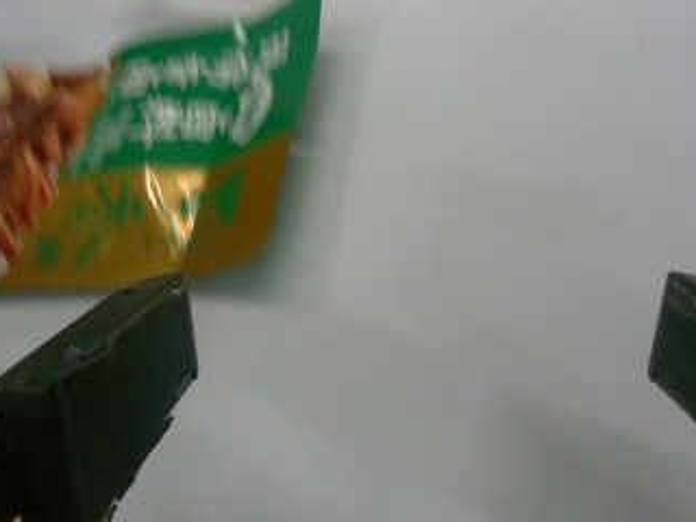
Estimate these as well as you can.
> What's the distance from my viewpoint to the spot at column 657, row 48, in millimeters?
Roughly 192 millimeters from the viewpoint.
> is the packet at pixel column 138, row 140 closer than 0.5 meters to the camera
yes
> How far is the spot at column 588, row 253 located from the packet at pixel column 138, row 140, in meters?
My estimate is 0.208 meters.
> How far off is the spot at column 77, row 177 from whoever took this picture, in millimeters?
The camera is 237 millimeters from the spot at column 77, row 177.
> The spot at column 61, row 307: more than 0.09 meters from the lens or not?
yes
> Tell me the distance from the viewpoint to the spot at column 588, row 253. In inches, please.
6.1 inches.
